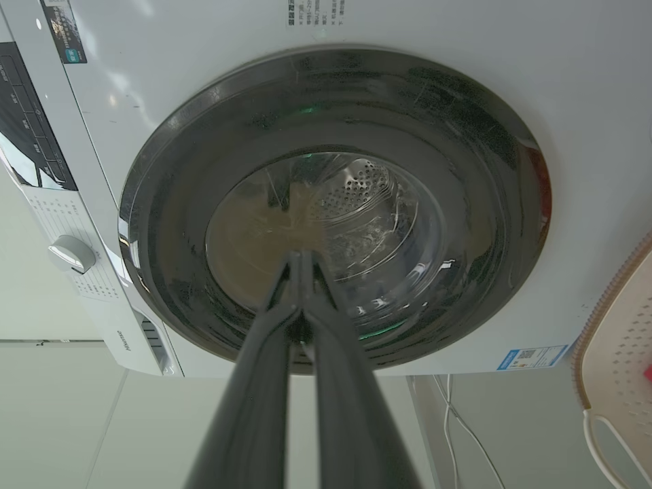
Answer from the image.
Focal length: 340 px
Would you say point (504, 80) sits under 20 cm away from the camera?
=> no
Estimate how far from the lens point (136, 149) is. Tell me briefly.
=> Measured from the camera, point (136, 149) is 35.9 cm away.
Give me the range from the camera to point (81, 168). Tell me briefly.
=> The range from the camera to point (81, 168) is 37.4 cm.
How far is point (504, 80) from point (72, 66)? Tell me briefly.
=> From point (504, 80) to point (72, 66) it is 42.9 cm.
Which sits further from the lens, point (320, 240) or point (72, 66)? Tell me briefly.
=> Of point (72, 66) and point (320, 240), the more remote from the camera is point (320, 240).
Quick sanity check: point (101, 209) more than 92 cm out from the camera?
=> no
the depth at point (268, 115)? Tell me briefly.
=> Relative to the camera, point (268, 115) sits at a depth of 30.6 cm.
